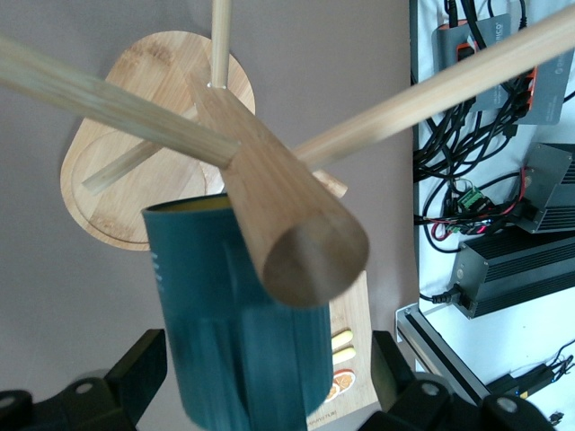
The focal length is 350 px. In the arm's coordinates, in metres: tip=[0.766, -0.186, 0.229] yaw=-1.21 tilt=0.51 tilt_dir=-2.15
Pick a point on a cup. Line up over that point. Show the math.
Cup: at (243, 323)
Where the gripper would land: (209, 182)
Error right in the image ~ -0.015 m (measured in the arm's xy plane; from this camera angle, the point appears right of the landing spot)
Error up in the image ~ 0.057 m (measured in the arm's xy plane; from this camera angle, the point appears below the landing spot)
Image right, in the arm's axes = (cos(yaw), sin(yaw)) = (cos(-1.21), sin(-1.21)) = (0.353, -0.936)
Image up, in the arm's axes = (-sin(yaw), cos(yaw)) = (0.936, 0.353)
Move = error right * image right + error up * image up = -0.015 * (0.353, -0.936) + 0.057 * (0.936, 0.353) = (0.048, 0.034) m
New position = tip + move = (0.766, -0.186) + (0.048, 0.034) = (0.814, -0.152) m
Distance to move = sqrt(0.048**2 + 0.034**2) = 0.059 m
Already lined up (within 0.02 m)? 0.059 >= 0.02, so no
